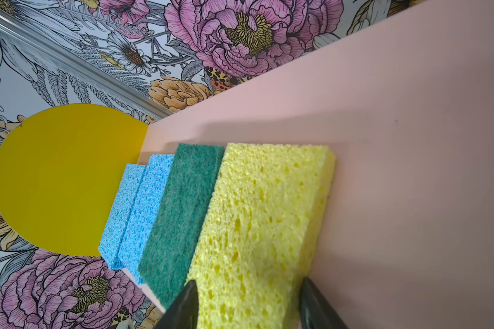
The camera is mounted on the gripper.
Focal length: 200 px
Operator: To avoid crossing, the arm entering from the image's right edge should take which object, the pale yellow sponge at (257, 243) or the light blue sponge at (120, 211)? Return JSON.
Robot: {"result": "the pale yellow sponge"}
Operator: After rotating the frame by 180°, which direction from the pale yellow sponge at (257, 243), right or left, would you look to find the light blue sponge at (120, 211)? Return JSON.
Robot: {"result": "right"}
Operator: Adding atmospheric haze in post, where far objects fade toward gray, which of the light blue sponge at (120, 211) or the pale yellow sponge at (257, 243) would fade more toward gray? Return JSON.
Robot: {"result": "the light blue sponge"}
